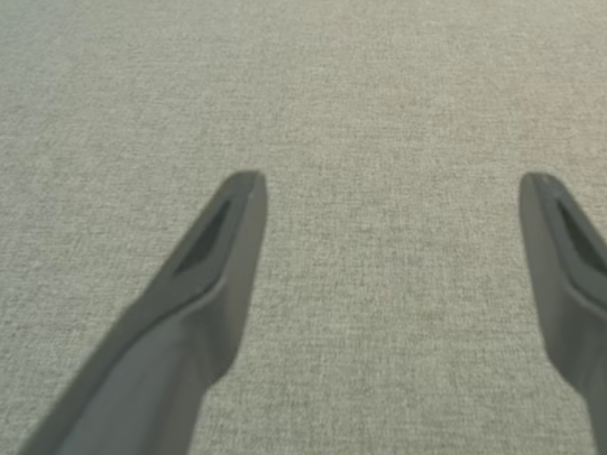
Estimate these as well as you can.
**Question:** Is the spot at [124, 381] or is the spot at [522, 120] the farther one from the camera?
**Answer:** spot at [522, 120]

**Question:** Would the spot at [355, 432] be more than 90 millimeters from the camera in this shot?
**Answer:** yes

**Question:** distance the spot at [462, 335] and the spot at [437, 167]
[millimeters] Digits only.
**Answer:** 83

